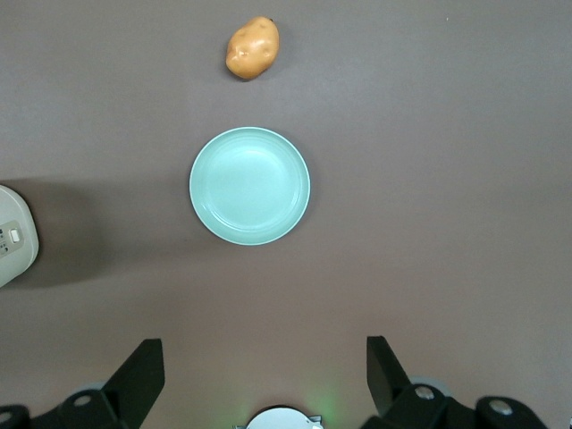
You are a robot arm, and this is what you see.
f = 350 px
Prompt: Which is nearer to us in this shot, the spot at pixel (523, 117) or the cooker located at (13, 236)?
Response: cooker located at (13, 236)

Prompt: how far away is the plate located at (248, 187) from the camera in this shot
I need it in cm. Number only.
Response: 58.4

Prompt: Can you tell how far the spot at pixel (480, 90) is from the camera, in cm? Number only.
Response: 59.1

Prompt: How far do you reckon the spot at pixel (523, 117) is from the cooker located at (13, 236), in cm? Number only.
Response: 85.9

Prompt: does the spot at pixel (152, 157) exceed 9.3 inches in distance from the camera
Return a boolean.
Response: true

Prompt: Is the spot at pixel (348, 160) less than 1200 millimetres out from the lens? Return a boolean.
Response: true

